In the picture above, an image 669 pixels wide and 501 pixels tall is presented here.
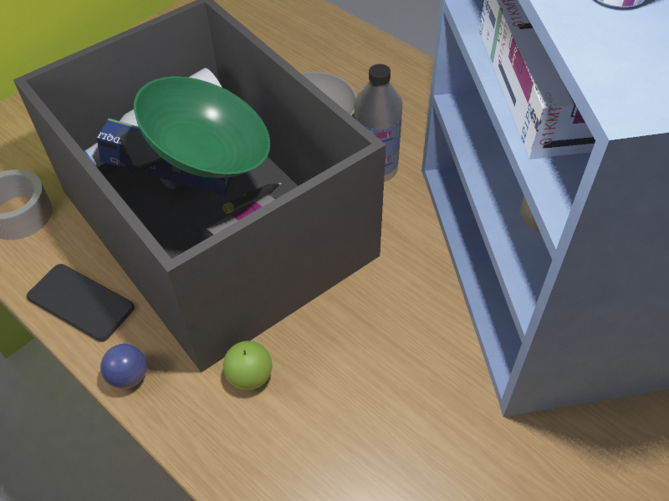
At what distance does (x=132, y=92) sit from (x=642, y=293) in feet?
2.472

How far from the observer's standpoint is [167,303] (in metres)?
0.875

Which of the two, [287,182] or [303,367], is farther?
[287,182]

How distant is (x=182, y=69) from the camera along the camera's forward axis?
3.662ft

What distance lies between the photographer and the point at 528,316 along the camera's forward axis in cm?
79.3

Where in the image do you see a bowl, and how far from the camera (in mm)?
(201, 127), 974 mm

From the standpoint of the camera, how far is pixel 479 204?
89.2cm

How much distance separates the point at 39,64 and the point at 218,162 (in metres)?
0.610

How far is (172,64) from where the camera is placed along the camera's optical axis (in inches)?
43.23

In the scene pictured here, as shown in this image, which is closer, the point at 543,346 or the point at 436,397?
the point at 543,346

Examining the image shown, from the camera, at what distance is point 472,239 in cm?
104.9

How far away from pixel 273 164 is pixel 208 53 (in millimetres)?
195

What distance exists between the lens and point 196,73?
3.574 feet

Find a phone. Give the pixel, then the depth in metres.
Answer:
[80,302], 1.002 metres

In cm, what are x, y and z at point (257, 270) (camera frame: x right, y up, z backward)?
(-9.1, -2.3, -87.5)

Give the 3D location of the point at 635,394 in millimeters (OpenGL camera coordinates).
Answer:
(374, -179, -913)

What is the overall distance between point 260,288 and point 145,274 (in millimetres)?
140

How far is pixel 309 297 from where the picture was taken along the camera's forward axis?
3.277 ft

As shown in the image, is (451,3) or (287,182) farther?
(287,182)
